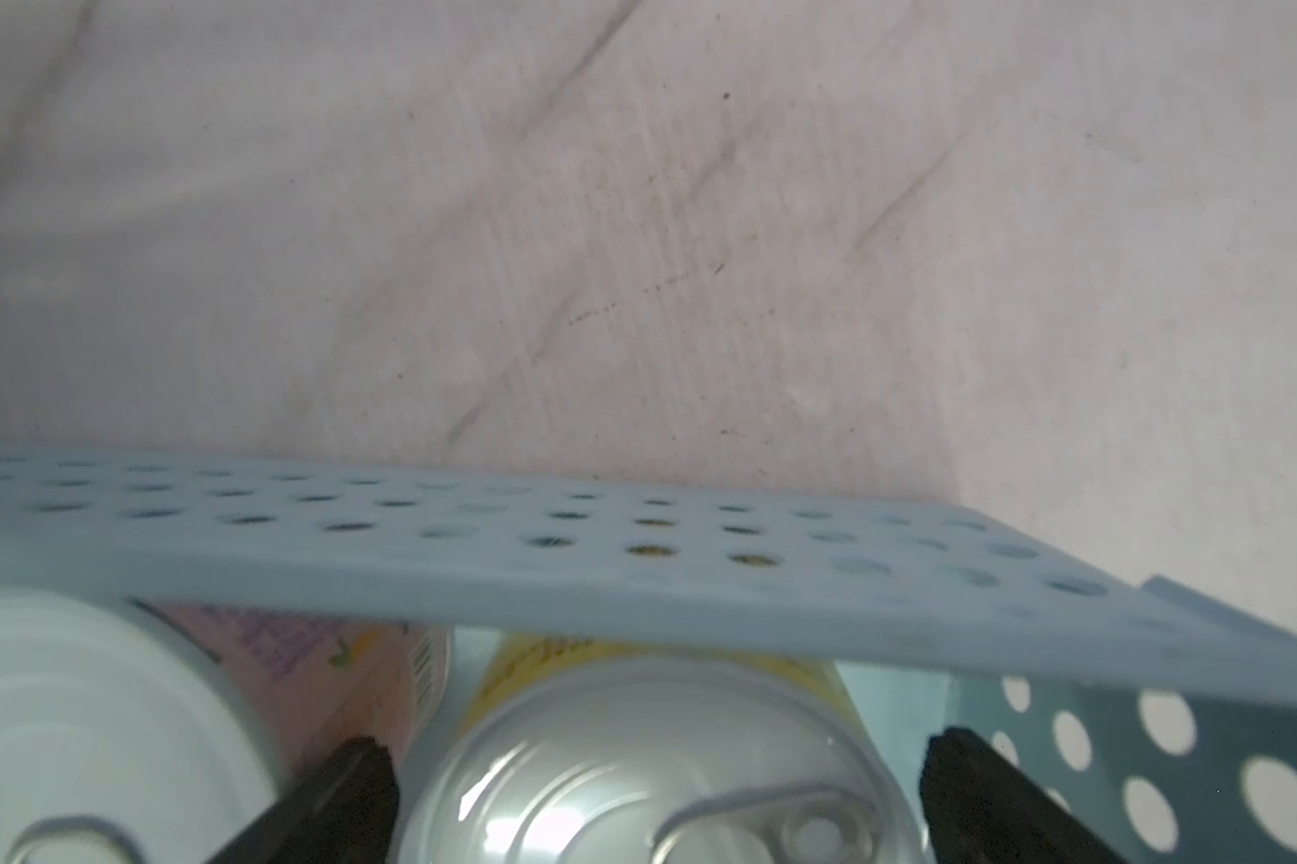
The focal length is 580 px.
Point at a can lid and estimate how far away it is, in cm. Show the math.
Position in the image: (622, 830)
Opposite edges: (417, 798), (903, 798)
Size in the image = 903 - 417 = 486 px
Physical size ≈ 6.9 cm
Depth = focal length · physical size / size in the image = 580 · 6.9 / 486 = 8.2 cm
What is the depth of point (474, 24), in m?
0.126
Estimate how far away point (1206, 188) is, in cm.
12.6
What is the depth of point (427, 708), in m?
0.130
